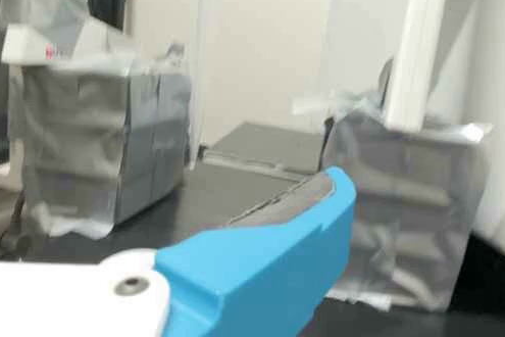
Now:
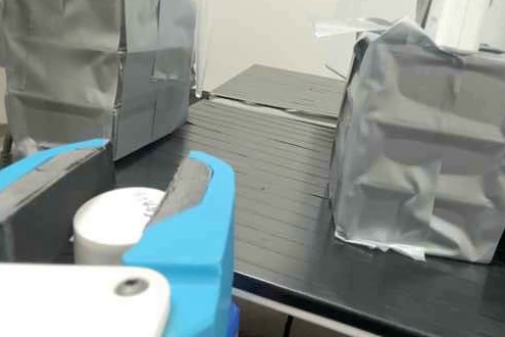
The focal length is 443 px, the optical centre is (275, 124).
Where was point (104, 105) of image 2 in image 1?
[110, 174]
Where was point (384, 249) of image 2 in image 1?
[353, 302]
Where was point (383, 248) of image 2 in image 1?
[352, 301]
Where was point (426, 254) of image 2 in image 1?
[392, 305]
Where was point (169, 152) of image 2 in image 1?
[167, 214]
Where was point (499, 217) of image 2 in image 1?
[451, 269]
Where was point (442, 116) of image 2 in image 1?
[397, 183]
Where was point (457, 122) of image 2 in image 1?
[409, 187]
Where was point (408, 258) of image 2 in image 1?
[374, 309]
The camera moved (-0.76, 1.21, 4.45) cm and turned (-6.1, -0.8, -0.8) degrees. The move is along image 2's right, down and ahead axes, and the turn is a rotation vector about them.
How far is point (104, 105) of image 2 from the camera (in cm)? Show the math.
In image 1: (110, 174)
Lens distortion: small
Corrected for the turn = (110, 174) rotated by (6.1, 0.8, 0.8) degrees = (118, 124)
Shift in y = 124 - 105 = 19 px
Pixels from centre = 124 - 124 = 0 px
Depth = (focal length * move down - pixels from centre * move ahead) / shift = (443 * 1.21 - 0 * 4.45) / 19 = (536.03 - 0) / 19 = 536.03 / 19 = 28.2 cm
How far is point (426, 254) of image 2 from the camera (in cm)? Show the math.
In image 1: (392, 305)
Lens distortion: small
Corrected for the turn = (392, 305) rotated by (6.1, 0.8, 0.8) degrees = (392, 254)
Shift in x = 392 - 426 = -34 px
Pixels from centre = 392 - 275 = 117 px
Depth = (focal length * move right - pixels from centre * move ahead) / shift = (443 * (-0.76) - 117 * 4.45) / (-34) = (-336.68 - 520.65) / (-34) = -857.33 / (-34) = 25.2 cm
